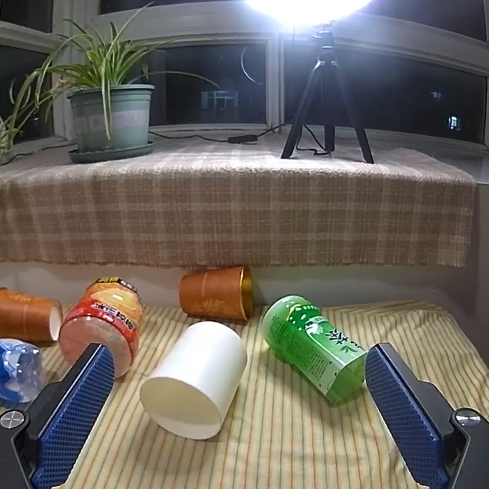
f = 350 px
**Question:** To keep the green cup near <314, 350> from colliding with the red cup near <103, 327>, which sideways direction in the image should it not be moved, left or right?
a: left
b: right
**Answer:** a

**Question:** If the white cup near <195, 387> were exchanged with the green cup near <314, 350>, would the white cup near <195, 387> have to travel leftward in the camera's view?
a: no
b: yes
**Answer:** a

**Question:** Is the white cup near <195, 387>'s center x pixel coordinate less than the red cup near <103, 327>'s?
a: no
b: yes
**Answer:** a

